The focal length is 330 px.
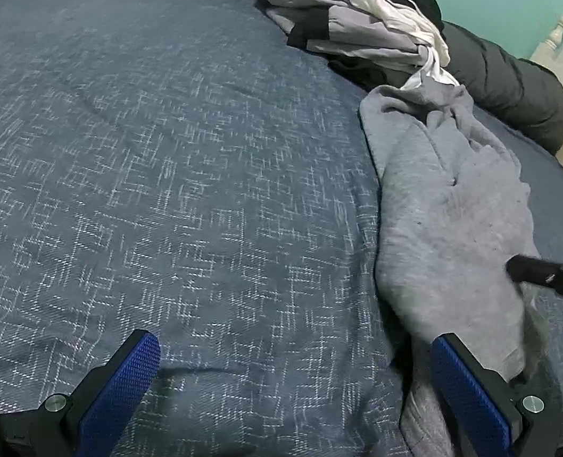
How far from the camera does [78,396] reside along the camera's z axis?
6.4cm

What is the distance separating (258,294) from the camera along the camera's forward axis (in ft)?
0.649

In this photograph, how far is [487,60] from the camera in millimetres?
758

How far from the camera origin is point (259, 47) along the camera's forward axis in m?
0.445

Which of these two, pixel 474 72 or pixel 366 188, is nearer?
pixel 366 188

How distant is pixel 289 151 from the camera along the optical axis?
0.293m

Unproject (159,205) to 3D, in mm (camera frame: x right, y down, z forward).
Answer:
(-79, -15, 203)

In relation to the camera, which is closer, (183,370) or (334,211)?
(183,370)

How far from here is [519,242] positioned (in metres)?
0.260

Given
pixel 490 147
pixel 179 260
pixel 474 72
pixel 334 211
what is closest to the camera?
pixel 179 260

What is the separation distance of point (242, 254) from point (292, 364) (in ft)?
0.247

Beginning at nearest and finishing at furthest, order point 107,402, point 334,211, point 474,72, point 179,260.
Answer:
1. point 107,402
2. point 179,260
3. point 334,211
4. point 474,72

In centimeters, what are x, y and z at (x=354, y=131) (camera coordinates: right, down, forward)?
(8.4, -11.4, 36.7)

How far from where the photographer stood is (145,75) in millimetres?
288

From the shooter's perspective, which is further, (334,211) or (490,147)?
(490,147)

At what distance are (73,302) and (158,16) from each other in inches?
17.77

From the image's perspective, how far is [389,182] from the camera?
28.2cm

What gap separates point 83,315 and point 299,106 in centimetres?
30.7

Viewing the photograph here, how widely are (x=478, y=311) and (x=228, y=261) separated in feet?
0.584

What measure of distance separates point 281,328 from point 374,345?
0.203 feet

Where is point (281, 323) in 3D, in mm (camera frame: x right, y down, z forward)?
(0, 57, 194)

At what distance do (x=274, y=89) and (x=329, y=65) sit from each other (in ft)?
0.652

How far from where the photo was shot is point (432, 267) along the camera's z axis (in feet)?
0.683
